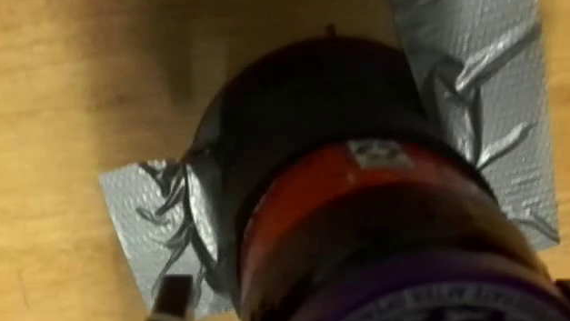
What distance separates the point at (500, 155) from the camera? Approximately 0.251 metres.
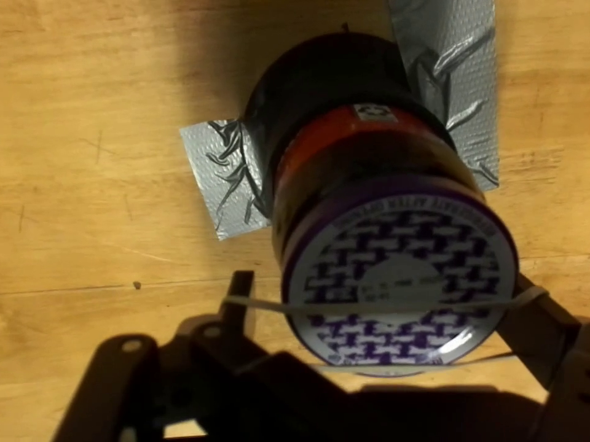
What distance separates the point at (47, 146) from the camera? Approximately 0.238 metres.
